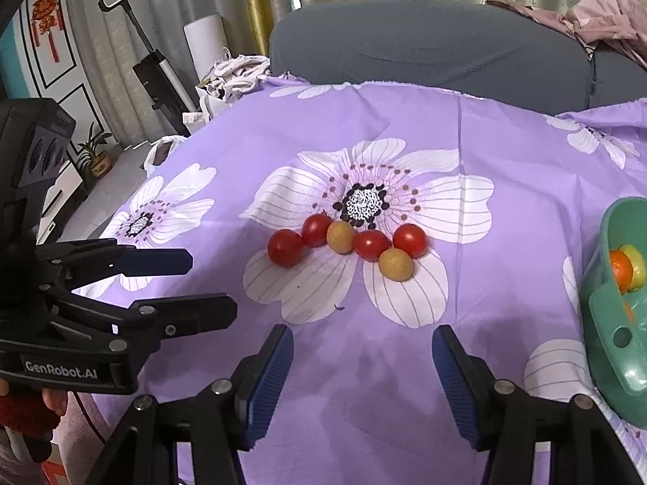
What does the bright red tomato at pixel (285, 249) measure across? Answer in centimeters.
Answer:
Something like 3.3 cm.
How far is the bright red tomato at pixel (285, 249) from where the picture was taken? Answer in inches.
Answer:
9.1 in.
